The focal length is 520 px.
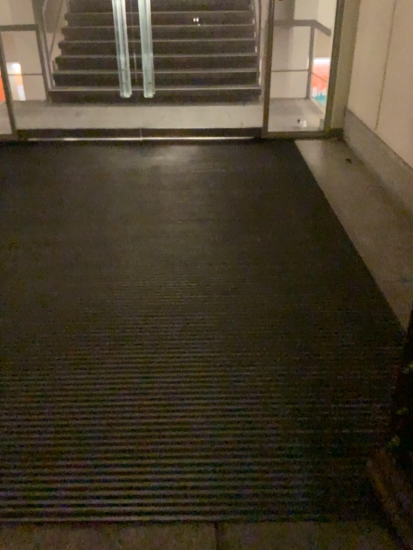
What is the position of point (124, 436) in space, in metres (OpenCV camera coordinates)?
(-0.29, 0.58, 1.86)

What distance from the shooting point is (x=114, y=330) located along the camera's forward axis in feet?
7.97

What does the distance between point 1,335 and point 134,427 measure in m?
0.90

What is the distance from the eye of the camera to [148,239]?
3.28 m

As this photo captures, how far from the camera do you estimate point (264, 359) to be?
223cm

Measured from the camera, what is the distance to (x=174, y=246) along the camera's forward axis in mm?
3193

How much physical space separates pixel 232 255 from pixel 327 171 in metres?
1.73

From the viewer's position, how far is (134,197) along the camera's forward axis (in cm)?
389

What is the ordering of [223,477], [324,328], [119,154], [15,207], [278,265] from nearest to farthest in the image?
1. [223,477]
2. [324,328]
3. [278,265]
4. [15,207]
5. [119,154]

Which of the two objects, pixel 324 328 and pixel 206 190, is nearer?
pixel 324 328

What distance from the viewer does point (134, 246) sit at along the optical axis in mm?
3201

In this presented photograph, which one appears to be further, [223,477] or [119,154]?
[119,154]

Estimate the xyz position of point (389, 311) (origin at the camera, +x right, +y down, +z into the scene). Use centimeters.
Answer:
(90, 18, 254)

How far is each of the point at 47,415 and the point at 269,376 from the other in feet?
2.91

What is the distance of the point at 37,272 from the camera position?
2926 mm

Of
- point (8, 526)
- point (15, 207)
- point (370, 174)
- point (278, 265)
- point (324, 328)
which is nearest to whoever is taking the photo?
point (8, 526)

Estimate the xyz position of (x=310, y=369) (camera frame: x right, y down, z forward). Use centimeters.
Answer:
(43, 40, 217)

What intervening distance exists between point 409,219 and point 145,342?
2.09 meters

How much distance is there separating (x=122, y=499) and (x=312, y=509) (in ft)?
1.94

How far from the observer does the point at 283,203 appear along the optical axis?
12.3 feet

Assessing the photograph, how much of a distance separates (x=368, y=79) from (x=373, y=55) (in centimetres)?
19

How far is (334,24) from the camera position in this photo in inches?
189

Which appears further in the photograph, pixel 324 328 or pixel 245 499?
pixel 324 328
